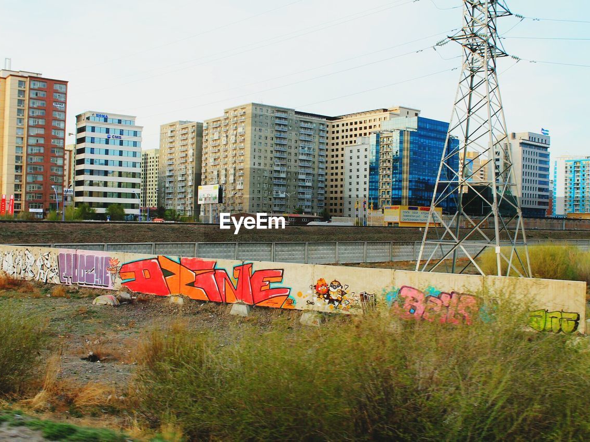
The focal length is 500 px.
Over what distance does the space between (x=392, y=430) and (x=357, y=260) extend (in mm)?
26704

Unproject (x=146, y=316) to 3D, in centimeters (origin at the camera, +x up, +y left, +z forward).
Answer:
(-310, 478, 1608)

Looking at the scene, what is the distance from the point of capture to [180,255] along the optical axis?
86.7 ft

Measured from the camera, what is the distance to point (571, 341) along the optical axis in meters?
5.90

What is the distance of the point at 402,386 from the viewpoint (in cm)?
552

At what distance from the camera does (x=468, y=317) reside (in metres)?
5.98

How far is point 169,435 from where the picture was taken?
5.86 metres

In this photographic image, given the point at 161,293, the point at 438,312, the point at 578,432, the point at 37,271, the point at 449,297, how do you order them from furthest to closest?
the point at 37,271
the point at 161,293
the point at 449,297
the point at 438,312
the point at 578,432

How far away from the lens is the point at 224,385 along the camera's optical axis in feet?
20.3

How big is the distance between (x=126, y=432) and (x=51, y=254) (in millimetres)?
17495

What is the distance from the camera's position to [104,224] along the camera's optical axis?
37.6 meters

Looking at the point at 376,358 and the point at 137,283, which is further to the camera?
the point at 137,283

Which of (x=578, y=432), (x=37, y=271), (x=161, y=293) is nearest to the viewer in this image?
(x=578, y=432)

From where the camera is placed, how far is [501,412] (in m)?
5.12

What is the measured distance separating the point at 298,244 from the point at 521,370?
24585mm

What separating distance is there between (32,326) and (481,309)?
755cm

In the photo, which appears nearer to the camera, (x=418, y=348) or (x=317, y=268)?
(x=418, y=348)

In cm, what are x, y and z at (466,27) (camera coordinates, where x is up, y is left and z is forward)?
(717, -633, 1822)

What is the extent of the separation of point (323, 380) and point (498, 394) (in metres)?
1.84

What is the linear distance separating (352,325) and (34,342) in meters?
5.93

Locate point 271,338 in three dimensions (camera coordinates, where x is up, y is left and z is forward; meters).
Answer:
(-1.48, 0.30, 6.25)

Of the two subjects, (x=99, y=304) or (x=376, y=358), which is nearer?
(x=376, y=358)

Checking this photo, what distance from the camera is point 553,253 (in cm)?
2448
